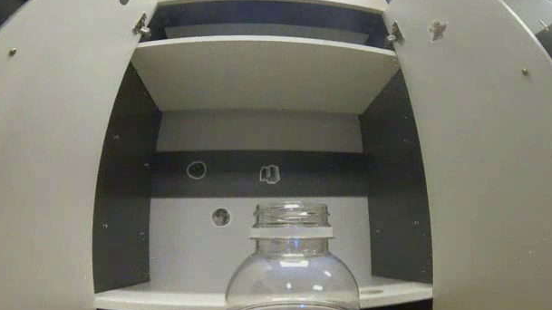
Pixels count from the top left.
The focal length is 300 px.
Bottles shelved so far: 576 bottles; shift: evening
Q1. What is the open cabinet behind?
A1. The clear bottle.

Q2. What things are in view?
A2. A clear bottle and an open cabinet with shelves and two doors are in view.

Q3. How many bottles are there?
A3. There is one bottle.

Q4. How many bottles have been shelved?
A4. 576 bottles

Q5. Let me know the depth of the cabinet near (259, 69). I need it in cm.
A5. roughly 52.0 centimetres

